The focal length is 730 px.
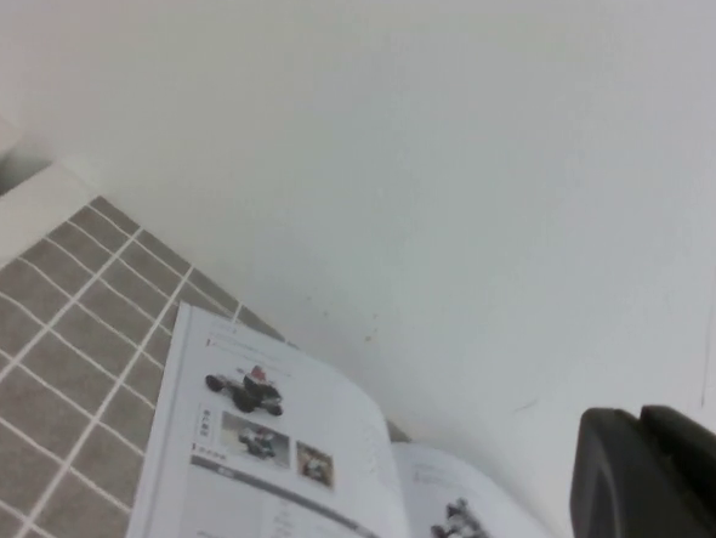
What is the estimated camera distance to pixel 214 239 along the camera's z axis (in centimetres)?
58.9

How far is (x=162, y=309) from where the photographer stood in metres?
0.512

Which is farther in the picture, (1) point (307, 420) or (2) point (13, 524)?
(1) point (307, 420)

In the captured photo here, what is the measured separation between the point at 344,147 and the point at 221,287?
15.6cm

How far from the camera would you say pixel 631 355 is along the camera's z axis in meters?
0.627

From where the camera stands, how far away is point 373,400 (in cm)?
64.8

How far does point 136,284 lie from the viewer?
51.3 cm

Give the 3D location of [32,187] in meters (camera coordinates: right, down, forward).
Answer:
(-0.227, -0.057, 0.512)

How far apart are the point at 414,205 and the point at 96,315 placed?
0.832 ft

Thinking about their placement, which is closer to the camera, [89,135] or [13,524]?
[13,524]

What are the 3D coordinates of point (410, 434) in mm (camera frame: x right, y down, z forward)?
(47, 148, 658)

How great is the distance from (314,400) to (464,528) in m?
0.151

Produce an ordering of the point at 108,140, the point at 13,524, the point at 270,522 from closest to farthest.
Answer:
the point at 13,524, the point at 270,522, the point at 108,140

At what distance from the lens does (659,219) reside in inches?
22.79

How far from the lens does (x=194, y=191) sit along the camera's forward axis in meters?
0.574

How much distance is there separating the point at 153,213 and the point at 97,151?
62 millimetres

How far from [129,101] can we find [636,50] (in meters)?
0.367

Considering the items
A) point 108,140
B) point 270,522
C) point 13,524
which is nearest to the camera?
point 13,524

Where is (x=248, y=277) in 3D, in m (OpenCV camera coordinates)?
(-0.091, 0.007, 0.602)

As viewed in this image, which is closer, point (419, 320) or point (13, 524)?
point (13, 524)

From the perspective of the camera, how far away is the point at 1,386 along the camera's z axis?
0.348 m

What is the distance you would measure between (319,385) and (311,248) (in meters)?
0.110

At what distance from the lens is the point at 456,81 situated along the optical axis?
536 millimetres
